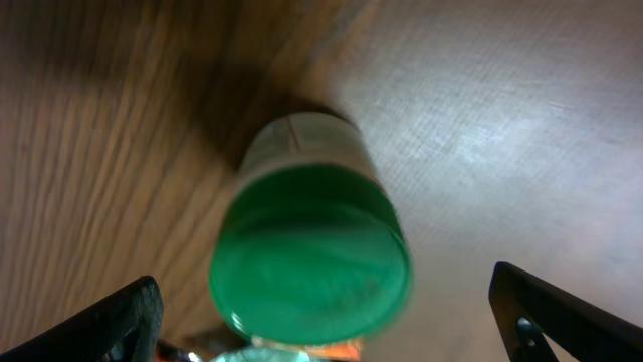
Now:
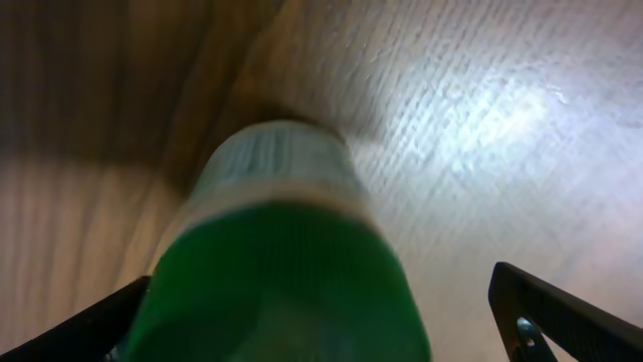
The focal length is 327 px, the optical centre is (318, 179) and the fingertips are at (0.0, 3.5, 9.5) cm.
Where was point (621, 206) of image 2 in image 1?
[597, 209]
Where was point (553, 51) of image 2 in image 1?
[552, 73]
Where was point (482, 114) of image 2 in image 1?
[494, 117]
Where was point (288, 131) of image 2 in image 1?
[330, 120]
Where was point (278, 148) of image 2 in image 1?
[327, 131]
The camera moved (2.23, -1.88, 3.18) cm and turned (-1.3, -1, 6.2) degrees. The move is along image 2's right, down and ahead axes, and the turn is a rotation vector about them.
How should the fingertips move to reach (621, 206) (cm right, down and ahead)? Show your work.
Same point in image 1: (597, 209)
Lens distortion: small
Without the rotation = (597, 209) rotated by (1.3, 1, -6.2) degrees = (608, 171)
Disparity in y = 171 - 206 = -35 px
Pixels from centre = 171 - 179 = -8 px
Depth = (focal length * move down - pixels from centre * move ahead) / disparity = (327 * (-1.88) - (-8) * 3.18) / (-35) = (-614.76 - (-25.44)) / (-35) = -589.32 / (-35) = 16.8 cm
Right of the camera ≈ 15.8 cm
Down from the camera ≈ 1.4 cm
From the fingertips = (right, down, depth) - fingertips = (15.8, 1.4, 16.8) - (0.0, 3.5, 9.5) = (15.8, -2.1, 7.3) cm
Would closing now pinch that exact spot? no
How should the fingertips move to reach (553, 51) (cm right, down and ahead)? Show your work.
Same point in image 1: (552, 73)
Lens distortion: small, but there's too little parallax to triangulate reliably
Depth by eye ≈ 12.6 cm
Right of the camera ≈ 9.2 cm
Down from the camera ≈ -5.0 cm
From the fingertips = (right, down, depth) - fingertips = (9.2, -5.0, 12.6) - (0.0, 3.5, 9.5) = (9.2, -8.5, 3.1) cm
Would closing now pinch that exact spot? no
